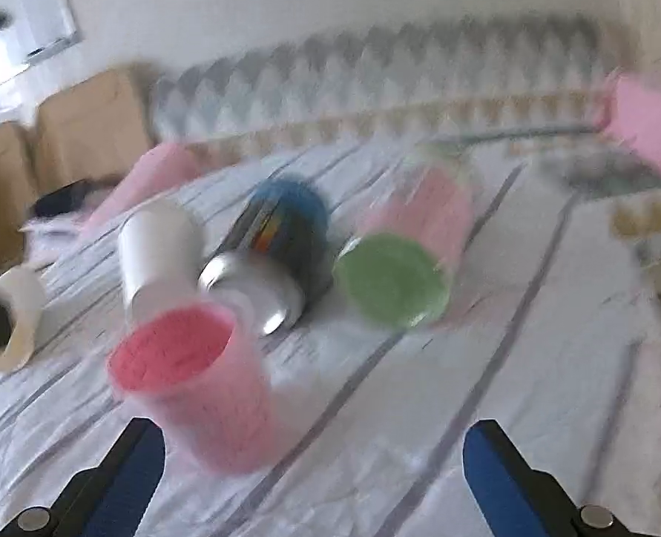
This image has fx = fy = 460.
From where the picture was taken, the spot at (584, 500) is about 145 millimeters away.
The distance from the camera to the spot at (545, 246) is 287 millimeters.
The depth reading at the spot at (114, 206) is 1000 millimeters.
